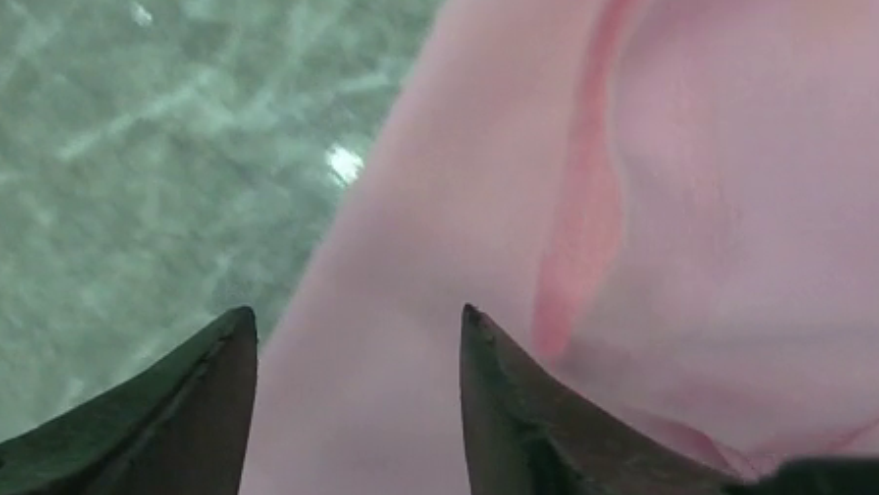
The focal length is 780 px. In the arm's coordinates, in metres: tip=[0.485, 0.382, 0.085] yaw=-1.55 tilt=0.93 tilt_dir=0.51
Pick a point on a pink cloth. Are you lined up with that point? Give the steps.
Pink cloth: pixel (687, 140)
Going straight down, the gripper lands at: (485, 284)
Offset right in the picture ≈ 0.049 m
Offset up in the picture ≈ 0.036 m
Picture right, in the arm's axes = (cos(yaw), sin(yaw)) = (cos(-1.55), sin(-1.55)) = (0.021, -1.000)
Picture up, in the arm's axes = (-sin(yaw), cos(yaw)) = (1.000, 0.021)
Move = offset right × picture right + offset up × picture up = 0.049 × (0.021, -1.000) + 0.036 × (1.000, 0.021) = (0.037, -0.048) m
Goal = tip + move = (0.485, 0.382) + (0.037, -0.048) = (0.522, 0.334) m
Distance to move = √(0.037² + (-0.048)²) = 0.061 m
Lined up (within 0.02 m)? 0.061 ≥ 0.02, so no
